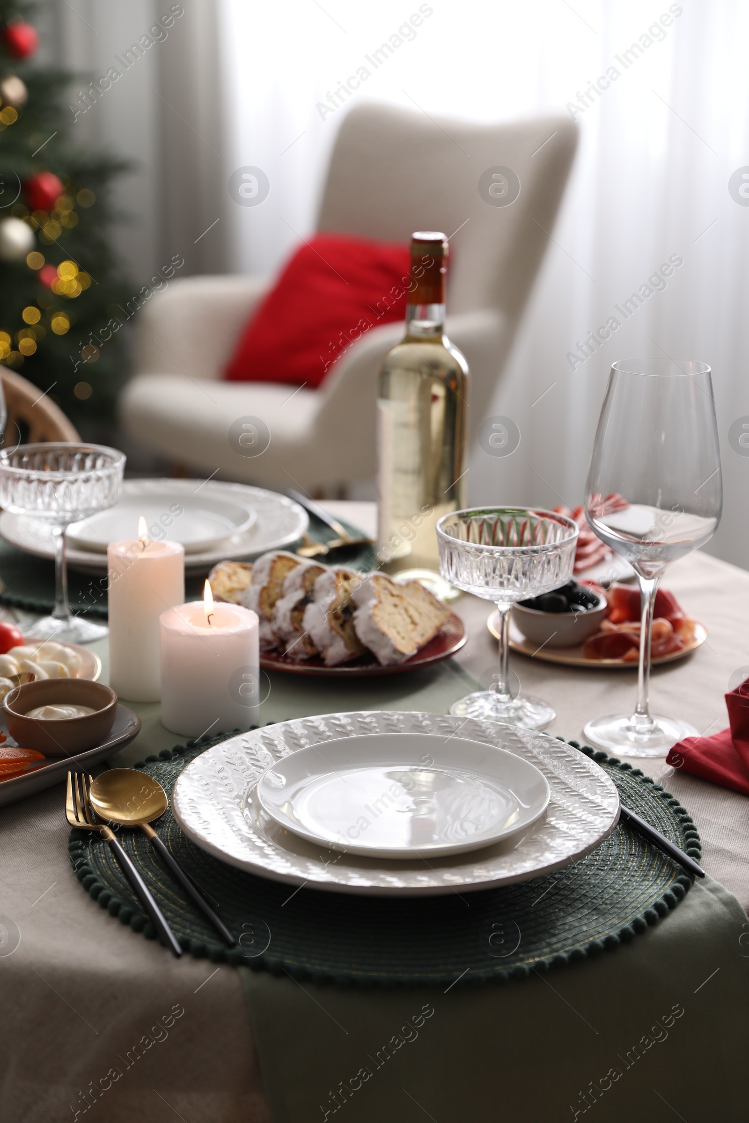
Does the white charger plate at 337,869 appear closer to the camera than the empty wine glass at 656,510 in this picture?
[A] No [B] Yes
[B] Yes

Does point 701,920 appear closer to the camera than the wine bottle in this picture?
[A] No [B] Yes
[B] Yes

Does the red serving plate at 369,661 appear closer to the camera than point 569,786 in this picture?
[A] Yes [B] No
[B] No

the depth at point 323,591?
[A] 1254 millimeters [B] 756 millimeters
[A] 1254 millimeters

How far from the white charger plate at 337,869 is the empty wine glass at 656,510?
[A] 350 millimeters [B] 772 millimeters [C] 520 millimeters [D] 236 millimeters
[A] 350 millimeters

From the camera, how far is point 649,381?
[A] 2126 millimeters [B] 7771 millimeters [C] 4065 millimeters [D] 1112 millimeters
[D] 1112 millimeters

